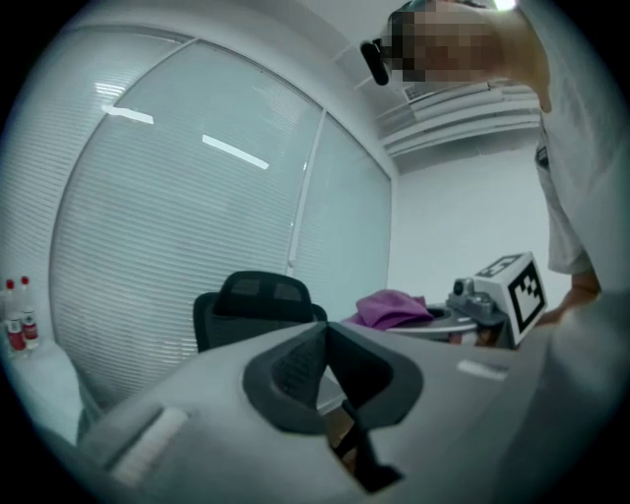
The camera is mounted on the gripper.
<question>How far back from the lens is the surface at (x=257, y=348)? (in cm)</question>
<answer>6.5 centimeters</answer>
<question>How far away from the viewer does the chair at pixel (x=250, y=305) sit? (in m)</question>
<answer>0.495 meters</answer>
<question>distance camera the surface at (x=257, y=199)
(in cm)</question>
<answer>64.5 centimeters</answer>
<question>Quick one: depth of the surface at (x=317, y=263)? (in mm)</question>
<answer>869 millimeters</answer>
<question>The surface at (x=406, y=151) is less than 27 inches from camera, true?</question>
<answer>no</answer>
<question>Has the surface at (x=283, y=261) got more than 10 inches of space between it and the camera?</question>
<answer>yes</answer>
